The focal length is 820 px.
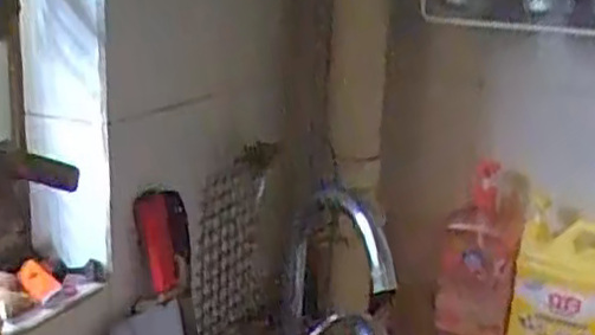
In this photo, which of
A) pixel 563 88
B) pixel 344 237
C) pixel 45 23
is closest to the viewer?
pixel 45 23

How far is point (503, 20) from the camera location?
98.9cm

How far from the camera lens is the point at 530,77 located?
107.0cm

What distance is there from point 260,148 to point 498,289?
392mm

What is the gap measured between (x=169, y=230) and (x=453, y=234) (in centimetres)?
40.2

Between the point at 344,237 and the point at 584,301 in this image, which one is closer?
the point at 584,301

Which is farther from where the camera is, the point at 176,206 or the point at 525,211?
the point at 525,211

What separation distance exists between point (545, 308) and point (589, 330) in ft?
0.207

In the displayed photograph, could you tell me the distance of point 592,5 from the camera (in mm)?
997

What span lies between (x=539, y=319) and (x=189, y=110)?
1.807 ft

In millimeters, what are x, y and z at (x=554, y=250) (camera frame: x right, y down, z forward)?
(349, 113, 1105)

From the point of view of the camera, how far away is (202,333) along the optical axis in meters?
1.026

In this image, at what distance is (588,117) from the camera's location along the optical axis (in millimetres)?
1079

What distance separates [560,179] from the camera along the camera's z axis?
1.101m

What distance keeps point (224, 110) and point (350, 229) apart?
0.995ft

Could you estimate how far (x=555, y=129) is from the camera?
109.4 cm

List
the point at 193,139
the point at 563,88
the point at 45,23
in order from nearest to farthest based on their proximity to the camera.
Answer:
the point at 45,23 < the point at 193,139 < the point at 563,88

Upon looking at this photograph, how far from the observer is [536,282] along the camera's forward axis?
3.645 feet

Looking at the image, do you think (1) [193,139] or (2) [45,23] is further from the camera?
(1) [193,139]

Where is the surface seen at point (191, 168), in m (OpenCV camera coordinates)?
(-0.120, 0.002, 0.939)

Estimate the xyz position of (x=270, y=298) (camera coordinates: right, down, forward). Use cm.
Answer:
(-3.7, 17.9, 112.0)

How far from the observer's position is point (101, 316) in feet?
2.676

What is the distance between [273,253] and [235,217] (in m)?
0.101
